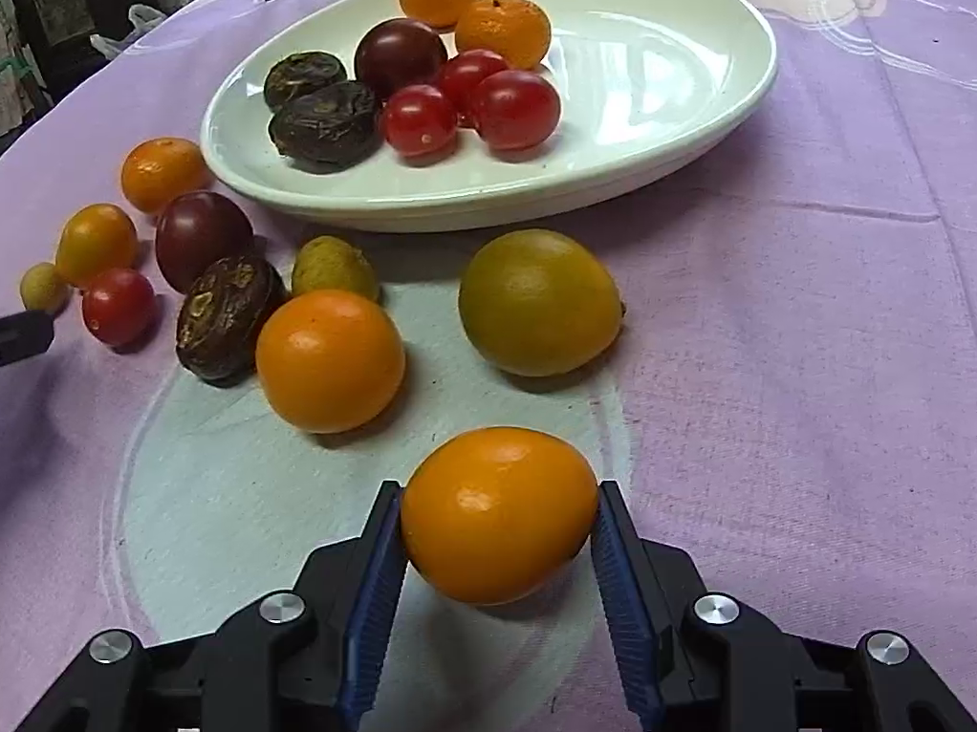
Which way, left or right, is the wrong direction to pan the camera to centre the small olive-yellow fruit at <334, 269>?

right

If someone looked at this image through the back of the sheet, on which side of the greenish-yellow citrus would they see the mandarin at <164, 174>, left or right?

right

Assuming grippers parked at each side edge of the image and the closer one picks things up, will the right gripper pick up the purple cloth at <929, 368>?

yes

After mirroring the image horizontally, which of the two has the larger x coordinate, the greenish-yellow citrus or the yellow-orange fruit at <95, 244>?

the yellow-orange fruit

Starting from the centre of the picture, which direction leads away from the mandarin at <164, 174>, right or left?

right

